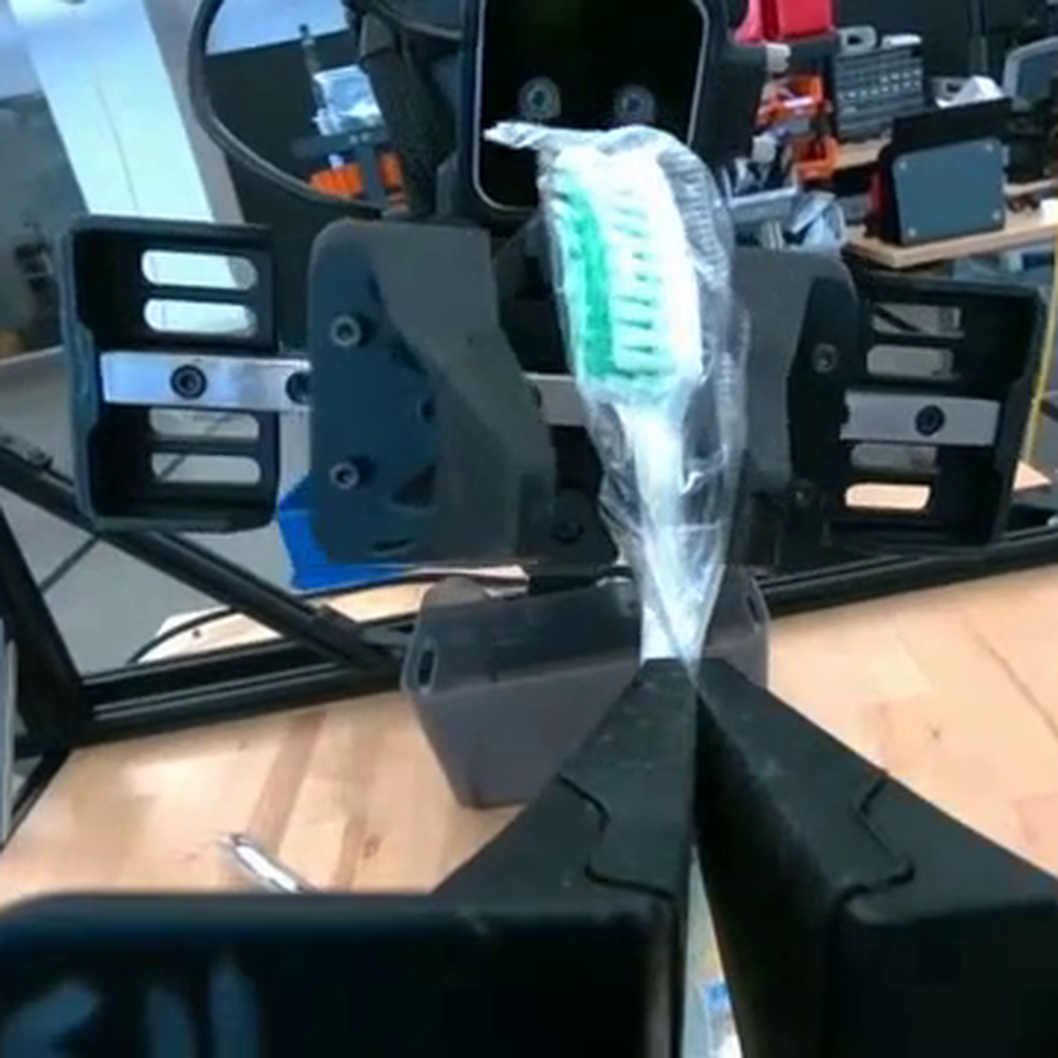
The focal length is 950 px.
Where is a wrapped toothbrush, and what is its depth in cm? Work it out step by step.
Location: (636, 354)
Endpoints: (579, 404), (745, 355)
Apparent span = sqrt((745 - 579)**2 + (404 - 355)**2) = 173 px
Actual span ~ 2.0 cm
Distance from the camera = focal length * actual span / apparent span = 950 * 2.0 / 173 = 11.0 cm
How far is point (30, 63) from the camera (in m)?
4.577
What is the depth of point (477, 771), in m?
0.499
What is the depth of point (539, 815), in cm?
6.7
